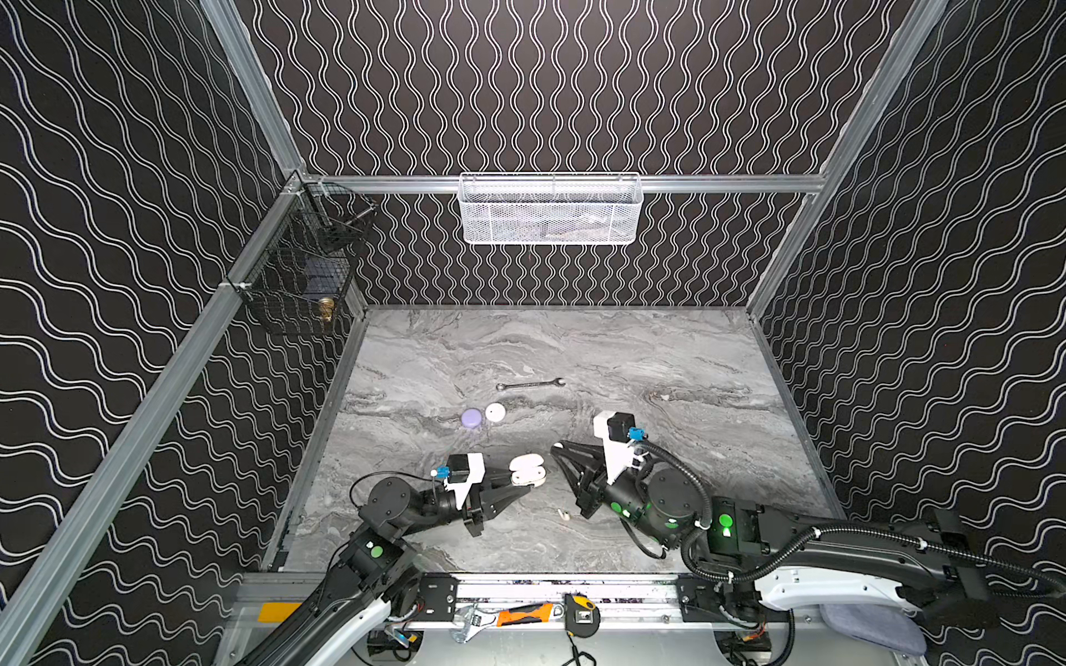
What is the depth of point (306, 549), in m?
0.824
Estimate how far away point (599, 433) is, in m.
0.549
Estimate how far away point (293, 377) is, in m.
0.942
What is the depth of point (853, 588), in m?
0.541
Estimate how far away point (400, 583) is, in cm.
65.5
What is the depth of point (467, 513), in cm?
59.2
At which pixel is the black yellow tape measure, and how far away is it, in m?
(579, 611), 0.719 m
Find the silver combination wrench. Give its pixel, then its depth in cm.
(558, 382), 106.2 cm
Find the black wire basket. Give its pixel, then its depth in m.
(299, 281), 0.949 m
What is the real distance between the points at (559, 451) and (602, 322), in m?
0.655
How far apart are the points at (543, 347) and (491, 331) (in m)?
0.158
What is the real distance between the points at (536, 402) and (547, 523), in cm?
28.9
